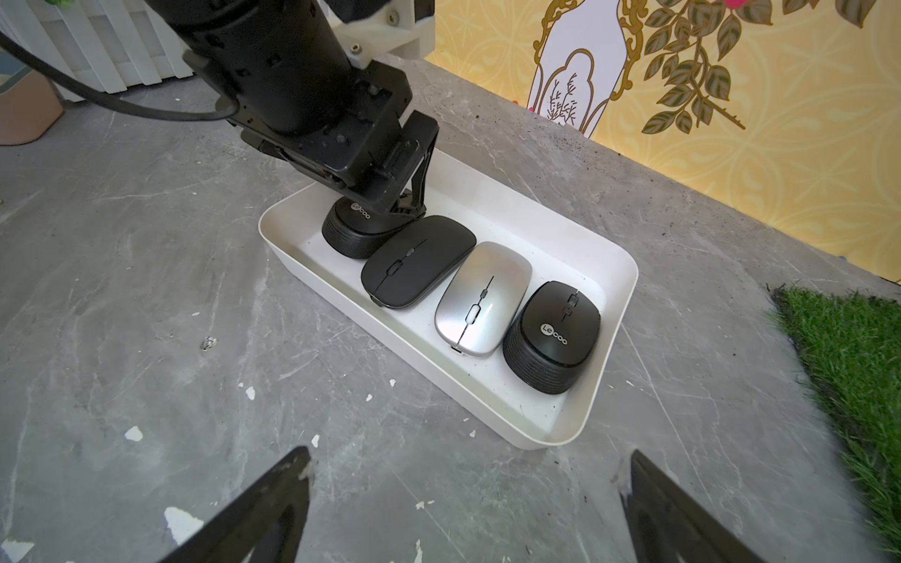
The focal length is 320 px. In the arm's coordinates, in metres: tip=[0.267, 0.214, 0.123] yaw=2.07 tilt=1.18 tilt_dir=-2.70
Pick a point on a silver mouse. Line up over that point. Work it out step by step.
Silver mouse: at (483, 297)
Spot straight below the gripper: (429, 516)
Gap right in the image ≈ 0.033 m
Gap up in the image ≈ 0.134 m
Image right, in the arm's axes = (cos(yaw), sin(yaw)) = (cos(2.07), sin(2.07)) = (-0.479, 0.878)
Image up, in the arm's axes = (-sin(yaw), cos(yaw)) = (-0.878, -0.479)
Move = gap right × image right + gap up × image up = 0.033 × (-0.479, 0.878) + 0.134 × (-0.878, -0.479) = (-0.133, -0.035) m
New position = tip + move = (0.267, 0.214) + (-0.133, -0.035) = (0.134, 0.179) m
Distance to move = √((-0.133)² + (-0.035)²) = 0.138 m
Lined up before the move (within 0.02 m)? 0.138 ≥ 0.02, so no
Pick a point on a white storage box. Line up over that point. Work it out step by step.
White storage box: at (536, 413)
Spot straight below the gripper: (429, 516)
Gap right in the image ≈ 0.072 m
Gap up in the image ≈ 0.059 m
Image right, in the arm's axes = (cos(yaw), sin(yaw)) = (cos(2.07), sin(2.07)) = (-0.479, 0.878)
Image up, in the arm's axes = (-sin(yaw), cos(yaw)) = (-0.878, -0.479)
Move = gap right × image right + gap up × image up = 0.072 × (-0.479, 0.878) + 0.059 × (-0.878, -0.479) = (-0.086, 0.035) m
New position = tip + move = (0.267, 0.214) + (-0.086, 0.035) = (0.181, 0.249) m
Distance to move = √((-0.086)² + 0.035²) = 0.093 m
Lined up before the move (within 0.02 m)? 0.093 ≥ 0.02, so no
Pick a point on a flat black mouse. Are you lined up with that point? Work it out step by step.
Flat black mouse: at (419, 262)
Spot straight below the gripper: (429, 516)
Gap right in the image ≈ -0.021 m
Gap up in the image ≈ 0.166 m
Image right, in the arm's axes = (cos(yaw), sin(yaw)) = (cos(2.07), sin(2.07)) = (-0.479, 0.878)
Image up, in the arm's axes = (-sin(yaw), cos(yaw)) = (-0.878, -0.479)
Move = gap right × image right + gap up × image up = -0.021 × (-0.479, 0.878) + 0.166 × (-0.878, -0.479) = (-0.136, -0.098) m
New position = tip + move = (0.267, 0.214) + (-0.136, -0.098) = (0.131, 0.116) m
Distance to move = √((-0.136)² + (-0.098)²) = 0.168 m
Lined up (within 0.02 m)? 0.168 ≥ 0.02, so no
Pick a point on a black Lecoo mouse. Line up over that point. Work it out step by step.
Black Lecoo mouse: at (358, 232)
Spot straight below the gripper: (429, 516)
Gap right in the image ≈ -0.074 m
Gap up in the image ≈ 0.182 m
Image right, in the arm's axes = (cos(yaw), sin(yaw)) = (cos(2.07), sin(2.07)) = (-0.479, 0.878)
Image up, in the arm's axes = (-sin(yaw), cos(yaw)) = (-0.878, -0.479)
Move = gap right × image right + gap up × image up = -0.074 × (-0.479, 0.878) + 0.182 × (-0.878, -0.479) = (-0.124, -0.152) m
New position = tip + move = (0.267, 0.214) + (-0.124, -0.152) = (0.143, 0.062) m
Distance to move = √((-0.124)² + (-0.152)²) = 0.196 m
Lined up before the move (within 0.02 m)? 0.196 ≥ 0.02, so no
